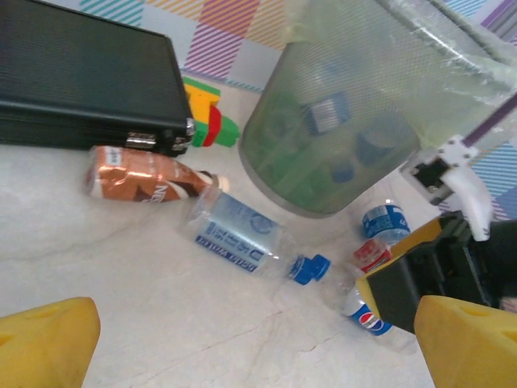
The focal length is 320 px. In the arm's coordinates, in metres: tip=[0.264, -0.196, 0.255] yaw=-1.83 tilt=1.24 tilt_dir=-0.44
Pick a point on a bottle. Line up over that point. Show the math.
Bottle: pixel (221, 224)
Going straight down, the gripper lands: below the image
Gap right in the image ≈ 0.051 m
Gap up in the image ≈ 0.168 m
Image right, in the arm's axes = (cos(yaw), sin(yaw)) = (cos(-1.83), sin(-1.83)) = (-0.256, -0.967)
Image up, in the arm's axes = (-sin(yaw), cos(yaw)) = (0.967, -0.256)
Move = gap right × image right + gap up × image up = 0.051 × (-0.256, -0.967) + 0.168 × (0.967, -0.256) = (0.149, -0.092) m
New position = tip + move = (0.264, -0.196) + (0.149, -0.092) = (0.413, -0.288) m
Distance to move = √(0.149² + (-0.092)²) = 0.175 m
Lined up before the move (within 0.02 m)? 0.175 ≥ 0.02, so no
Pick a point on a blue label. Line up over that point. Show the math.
Blue label: pixel (363, 317)
Going straight down, the gripper lands: below the image
Gap right in the image ≈ 0.245 m
Gap up in the image ≈ 0.109 m
Image right, in the arm's axes = (cos(yaw), sin(yaw)) = (cos(-1.83), sin(-1.83)) = (-0.256, -0.967)
Image up, in the arm's axes = (-sin(yaw), cos(yaw)) = (0.967, -0.256)
Move = gap right × image right + gap up × image up = 0.245 × (-0.256, -0.967) + 0.109 × (0.967, -0.256) = (0.043, -0.265) m
New position = tip + move = (0.264, -0.196) + (0.043, -0.265) = (0.307, -0.461) m
Distance to move = √(0.043² + (-0.265)²) = 0.268 m
Lined up before the move (within 0.02 m)? 0.268 ≥ 0.02, so no
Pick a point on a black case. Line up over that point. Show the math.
Black case: pixel (86, 81)
Going straight down, the gripper lands: below the image
Gap right in the image ≈ -0.129 m
Gap up in the image ≈ 0.298 m
Image right, in the arm's axes = (cos(yaw), sin(yaw)) = (cos(-1.83), sin(-1.83)) = (-0.256, -0.967)
Image up, in the arm's axes = (-sin(yaw), cos(yaw)) = (0.967, -0.256)
Move = gap right × image right + gap up × image up = -0.129 × (-0.256, -0.967) + 0.298 × (0.967, -0.256) = (0.321, 0.048) m
New position = tip + move = (0.264, -0.196) + (0.321, 0.048) = (0.585, -0.148) m
Distance to move = √(0.321² + 0.048²) = 0.325 m
Lined up before the move (within 0.02 m)? 0.325 ≥ 0.02, so no
